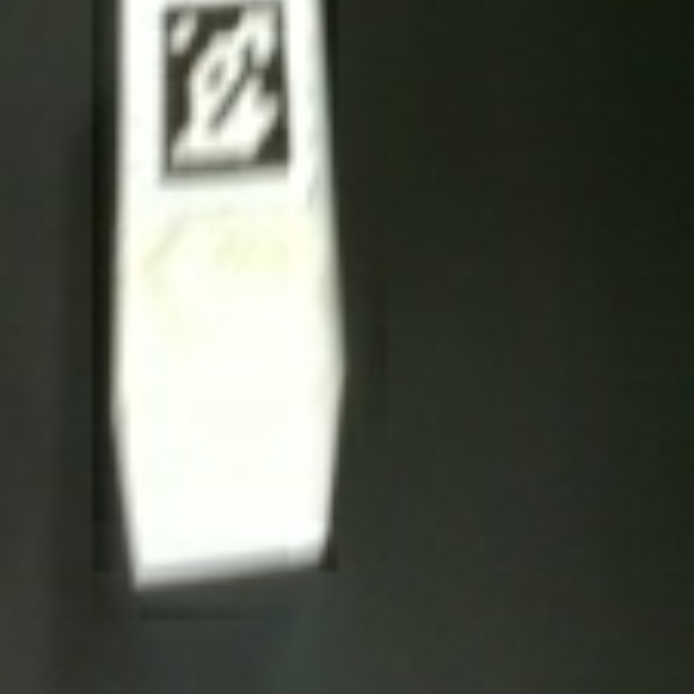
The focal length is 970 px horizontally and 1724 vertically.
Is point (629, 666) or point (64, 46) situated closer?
point (629, 666)

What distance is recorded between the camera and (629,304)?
0.585ft

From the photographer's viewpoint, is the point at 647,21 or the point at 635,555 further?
the point at 647,21

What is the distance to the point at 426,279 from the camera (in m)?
0.177

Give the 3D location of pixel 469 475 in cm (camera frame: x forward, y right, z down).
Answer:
(16.5, 2.1, 1.2)

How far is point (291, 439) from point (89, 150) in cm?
6.1

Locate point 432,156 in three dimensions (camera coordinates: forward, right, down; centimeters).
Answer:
(18.5, 1.6, -2.0)

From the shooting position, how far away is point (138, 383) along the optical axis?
0.439ft

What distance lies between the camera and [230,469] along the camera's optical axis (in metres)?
0.145

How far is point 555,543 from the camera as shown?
162 millimetres

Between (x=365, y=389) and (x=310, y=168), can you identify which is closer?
(x=310, y=168)

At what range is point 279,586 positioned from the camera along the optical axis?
6.13 inches

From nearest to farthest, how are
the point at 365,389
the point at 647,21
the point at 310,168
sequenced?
the point at 310,168
the point at 365,389
the point at 647,21

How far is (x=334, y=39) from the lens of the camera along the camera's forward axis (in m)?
0.192

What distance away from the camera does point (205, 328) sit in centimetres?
13.7

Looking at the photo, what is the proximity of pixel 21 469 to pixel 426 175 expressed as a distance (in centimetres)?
7.9

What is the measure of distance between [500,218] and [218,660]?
0.071m

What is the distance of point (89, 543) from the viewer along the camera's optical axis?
0.155 meters

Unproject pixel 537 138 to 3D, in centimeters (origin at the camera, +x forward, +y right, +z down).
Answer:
(18.9, 3.6, -2.3)

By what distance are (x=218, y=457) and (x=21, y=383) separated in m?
0.042

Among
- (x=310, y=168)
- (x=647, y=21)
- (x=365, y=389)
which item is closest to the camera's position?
(x=310, y=168)

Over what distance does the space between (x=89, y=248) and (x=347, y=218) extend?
0.047m
